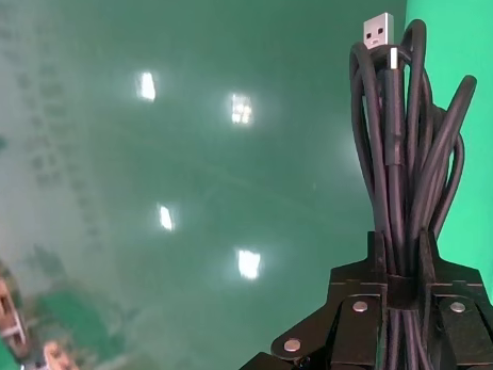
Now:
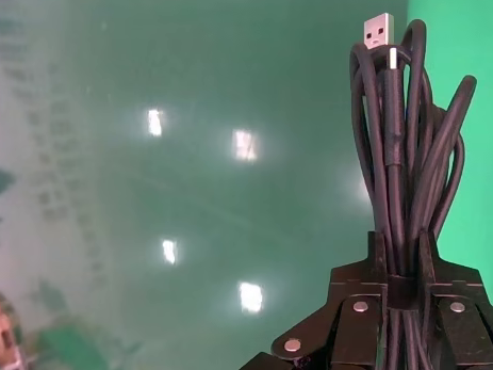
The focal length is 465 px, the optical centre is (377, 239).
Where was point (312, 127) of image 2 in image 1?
[312, 87]
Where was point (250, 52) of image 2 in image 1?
[247, 9]
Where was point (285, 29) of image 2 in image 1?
out of view
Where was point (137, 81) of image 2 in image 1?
[130, 40]
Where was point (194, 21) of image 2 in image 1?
out of view
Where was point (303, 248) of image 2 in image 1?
[303, 213]
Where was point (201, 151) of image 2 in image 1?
[197, 114]
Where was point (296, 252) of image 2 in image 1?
[295, 217]
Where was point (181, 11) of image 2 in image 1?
out of view
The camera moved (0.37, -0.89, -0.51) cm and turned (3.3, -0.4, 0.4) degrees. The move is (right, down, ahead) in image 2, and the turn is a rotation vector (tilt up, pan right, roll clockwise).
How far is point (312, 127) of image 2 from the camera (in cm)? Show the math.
In image 1: (312, 87)
Lens distortion: small
With the camera's turn undone = (312, 87) rotated by (-3.3, 0.4, -0.4) degrees = (315, 117)
Parallax in y = 117 - 127 = -10 px
Pixels from centre = 117 - 239 = -122 px
Depth = (focal length * move down - pixels from centre * move ahead) / parallax = (465 * (-0.89) - (-122) * (-0.51)) / (-10) = (-413.85 - 62.22) / (-10) = -476.07 / (-10) = 47.6 cm
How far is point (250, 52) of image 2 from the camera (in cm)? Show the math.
In image 1: (247, 9)
Lens distortion: small
With the camera's turn undone = (247, 9) rotated by (-3.3, 0.4, -0.4) degrees = (252, 43)
Parallax in y = 43 - 52 = -9 px, too small to triangulate
Depth: about 50.6 cm
